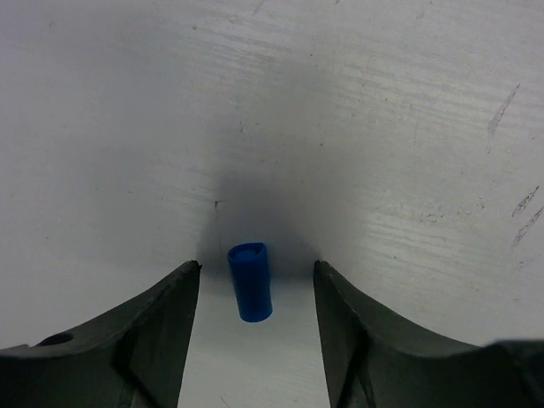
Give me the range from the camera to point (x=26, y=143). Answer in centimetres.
Point (x=26, y=143) sits about 14.3 centimetres away.
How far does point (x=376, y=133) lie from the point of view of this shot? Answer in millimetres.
Roughly 128 millimetres from the viewpoint.
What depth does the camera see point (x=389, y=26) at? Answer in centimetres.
Approximately 11.6 centimetres.
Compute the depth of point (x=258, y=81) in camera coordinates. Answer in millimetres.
Approximately 126 millimetres.
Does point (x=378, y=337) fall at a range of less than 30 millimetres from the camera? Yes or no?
no
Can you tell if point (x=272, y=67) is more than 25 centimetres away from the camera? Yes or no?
no
